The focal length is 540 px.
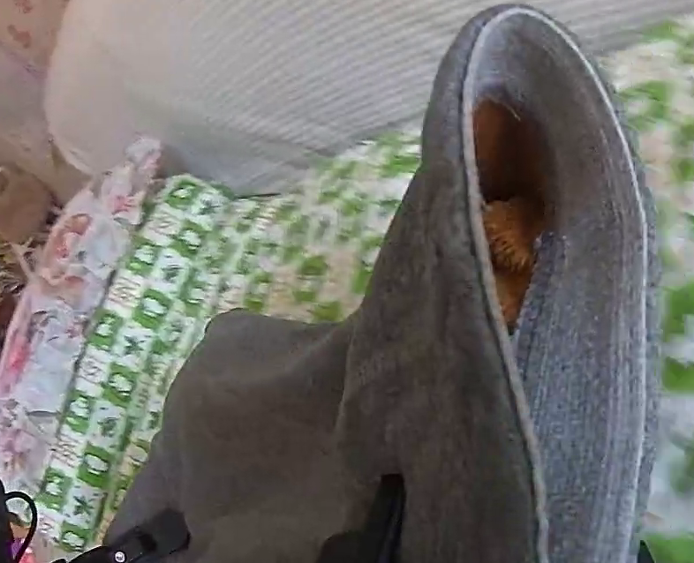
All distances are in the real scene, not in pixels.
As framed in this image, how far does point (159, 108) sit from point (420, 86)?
0.36m

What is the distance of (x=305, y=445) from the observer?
16.6cm

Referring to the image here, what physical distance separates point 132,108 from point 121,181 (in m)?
0.15

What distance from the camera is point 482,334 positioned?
81 millimetres

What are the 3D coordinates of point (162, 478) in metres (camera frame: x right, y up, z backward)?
(-0.088, -0.085, -0.229)

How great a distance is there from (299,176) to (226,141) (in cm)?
16.5

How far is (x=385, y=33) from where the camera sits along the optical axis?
449 mm

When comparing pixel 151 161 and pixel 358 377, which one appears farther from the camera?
pixel 151 161

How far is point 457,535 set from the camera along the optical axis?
0.257 ft

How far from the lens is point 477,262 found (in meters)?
0.08

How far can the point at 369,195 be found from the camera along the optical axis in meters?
0.41

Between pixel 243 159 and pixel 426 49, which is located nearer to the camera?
pixel 426 49

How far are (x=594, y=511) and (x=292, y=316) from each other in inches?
14.49

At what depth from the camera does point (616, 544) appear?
0.07 m

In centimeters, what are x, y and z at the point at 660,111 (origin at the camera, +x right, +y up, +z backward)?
(15.0, 9.1, -23.0)

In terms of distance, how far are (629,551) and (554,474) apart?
0.02 meters

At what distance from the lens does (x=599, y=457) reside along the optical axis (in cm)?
7.1

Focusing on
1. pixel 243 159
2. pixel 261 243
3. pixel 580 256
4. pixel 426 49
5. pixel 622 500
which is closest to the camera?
pixel 622 500

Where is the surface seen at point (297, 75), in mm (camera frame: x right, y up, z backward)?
(-58, 208, -528)

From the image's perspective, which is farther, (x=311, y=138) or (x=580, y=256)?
(x=311, y=138)

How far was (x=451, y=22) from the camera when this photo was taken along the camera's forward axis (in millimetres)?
412

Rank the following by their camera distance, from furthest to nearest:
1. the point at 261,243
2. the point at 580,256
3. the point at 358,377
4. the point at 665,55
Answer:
the point at 261,243 > the point at 665,55 > the point at 358,377 > the point at 580,256
